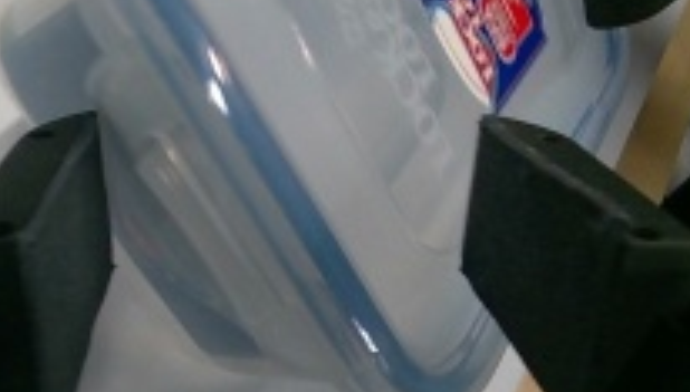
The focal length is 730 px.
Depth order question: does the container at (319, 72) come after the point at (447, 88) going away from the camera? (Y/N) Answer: N
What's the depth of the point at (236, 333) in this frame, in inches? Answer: 4.4 in
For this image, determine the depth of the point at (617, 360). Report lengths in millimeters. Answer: 82 mm
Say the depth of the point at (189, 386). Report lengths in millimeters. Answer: 133 mm
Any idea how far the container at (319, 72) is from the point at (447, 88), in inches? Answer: 1.3 in
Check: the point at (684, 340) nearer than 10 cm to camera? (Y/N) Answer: Y
